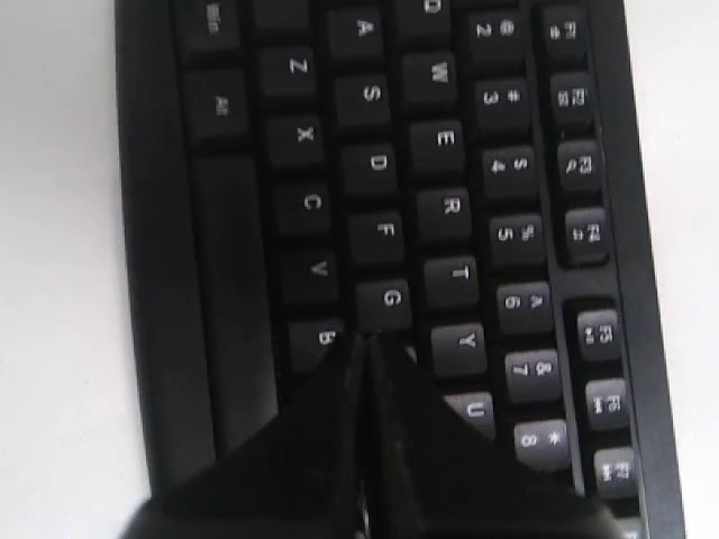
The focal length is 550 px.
### Relative to the gripper, how far over to the left or right is the keyboard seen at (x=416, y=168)?
1.4 cm right

### Distance from the jaw tips to the keyboard along the approach axis?
around 4.6 cm

### Up or down, and how much, to bring the fingers in line with the keyboard in the wrist camera picture?
4.1 cm up

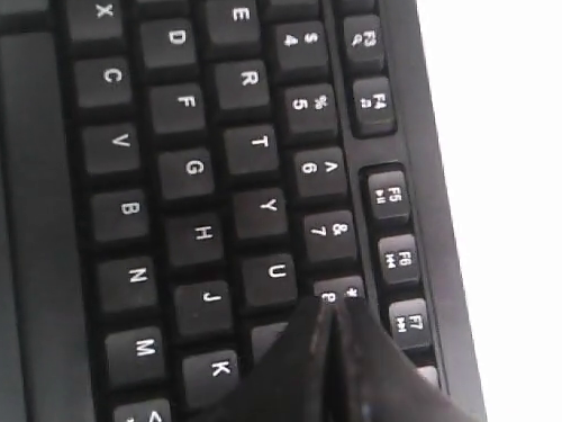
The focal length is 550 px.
### Relative to the gripper, how far over to the left or right is the keyboard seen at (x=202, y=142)?
3.6 cm left

### Distance from the jaw tips to the keyboard along the approach axis?
around 5.6 cm

### Up or down, and how much, to bring the fingers in line with the keyboard in the wrist camera picture?
3.6 cm up

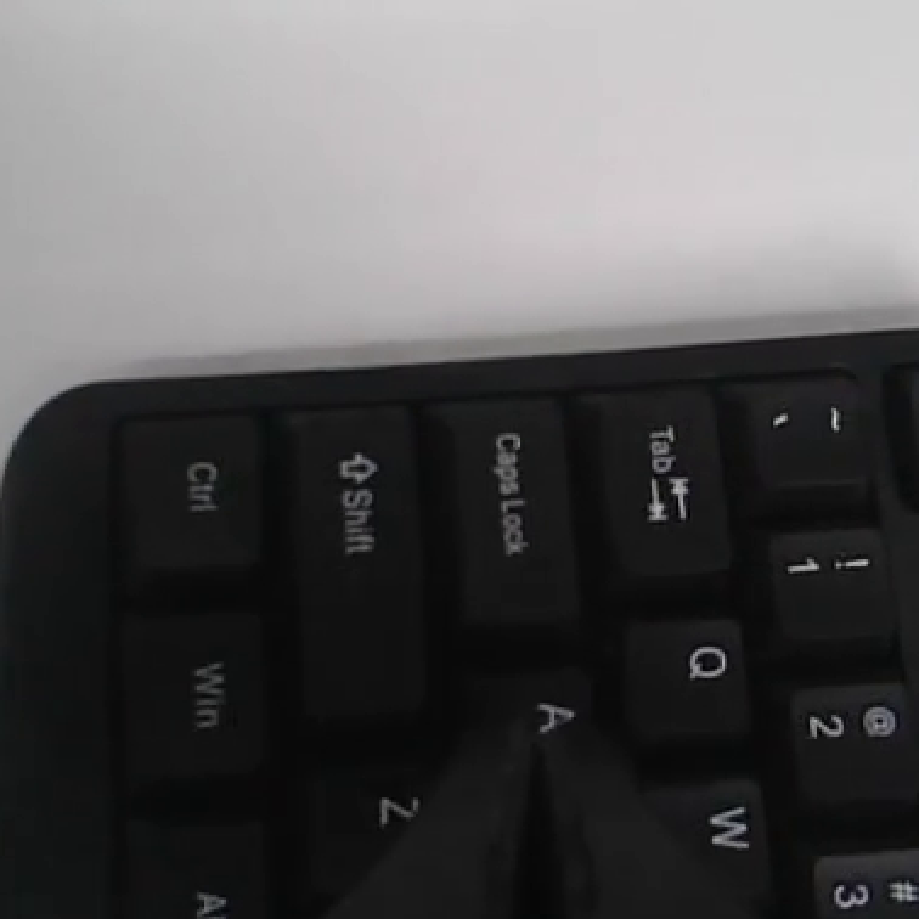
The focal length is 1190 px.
### Relative to the gripper, how far over to the left or right is the keyboard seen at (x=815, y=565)?
3.5 cm right

### Distance from the jaw tips to the keyboard along the approach axis?
around 3.4 cm

### Up or down, and how much, to bring the fingers in line with the keyboard in the wrist camera picture?
1.9 cm up

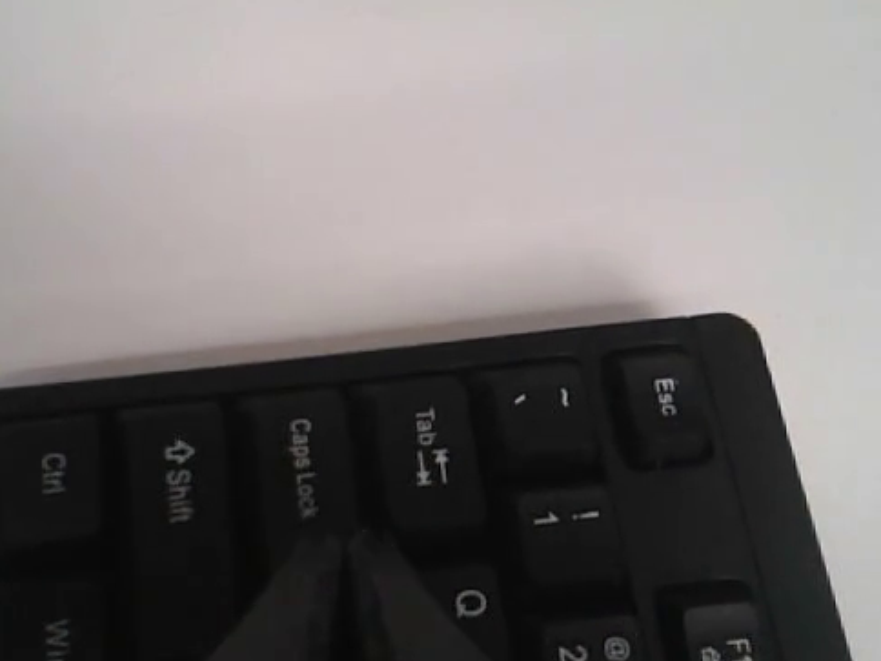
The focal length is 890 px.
### Relative to the gripper, how far over to the left or right is the keyboard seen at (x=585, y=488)?
3.7 cm right

### Distance from the jaw tips to the keyboard along the approach axis?
around 2.1 cm

### Up or down, and how much, to bring the fingers in line with the keyboard in the wrist camera picture?
1.3 cm up

